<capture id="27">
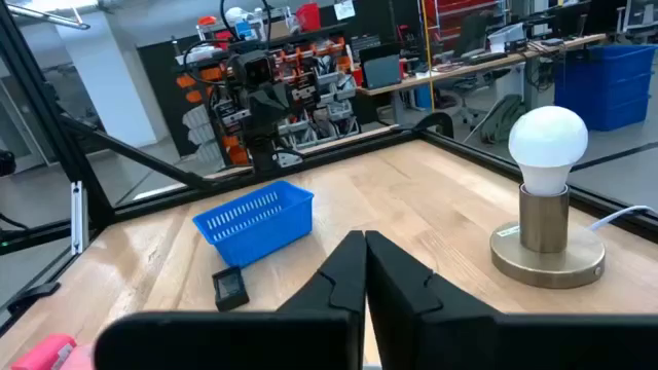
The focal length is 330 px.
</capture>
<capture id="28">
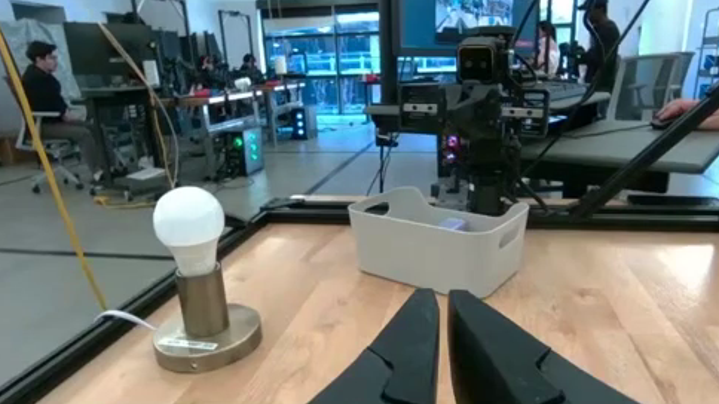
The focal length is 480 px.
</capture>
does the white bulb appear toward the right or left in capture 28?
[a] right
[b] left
b
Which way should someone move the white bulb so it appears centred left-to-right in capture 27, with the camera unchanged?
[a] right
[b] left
b
